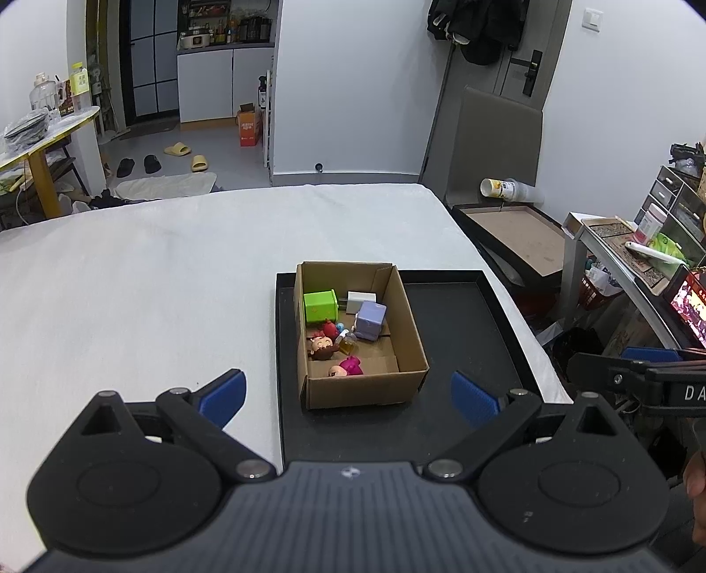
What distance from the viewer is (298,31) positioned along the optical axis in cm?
115.4

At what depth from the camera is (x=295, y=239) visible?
2.279 ft

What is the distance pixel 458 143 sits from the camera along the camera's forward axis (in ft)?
3.01

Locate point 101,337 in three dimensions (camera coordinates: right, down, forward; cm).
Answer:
(-44.1, 7.1, 44.7)

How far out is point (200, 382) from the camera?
434 mm

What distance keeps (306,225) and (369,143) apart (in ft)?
3.97

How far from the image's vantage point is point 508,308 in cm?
61.3

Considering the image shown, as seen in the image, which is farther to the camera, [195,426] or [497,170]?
[497,170]

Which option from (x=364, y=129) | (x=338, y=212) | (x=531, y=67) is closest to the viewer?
(x=338, y=212)

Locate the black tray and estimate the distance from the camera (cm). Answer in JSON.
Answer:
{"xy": [463, 318], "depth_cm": 58.8}

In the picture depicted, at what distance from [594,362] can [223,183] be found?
1915mm

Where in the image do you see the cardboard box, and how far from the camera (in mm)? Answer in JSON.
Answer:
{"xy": [366, 388], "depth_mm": 394}

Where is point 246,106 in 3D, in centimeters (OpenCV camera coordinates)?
(-75.9, -134.2, 195.4)

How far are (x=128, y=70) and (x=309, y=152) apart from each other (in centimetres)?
239.5

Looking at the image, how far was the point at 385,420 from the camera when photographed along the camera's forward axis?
1.441ft

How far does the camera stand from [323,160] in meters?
1.73

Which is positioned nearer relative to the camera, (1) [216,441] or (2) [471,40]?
(1) [216,441]

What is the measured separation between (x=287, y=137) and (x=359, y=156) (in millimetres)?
429

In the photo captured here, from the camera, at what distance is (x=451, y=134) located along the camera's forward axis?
154.4cm
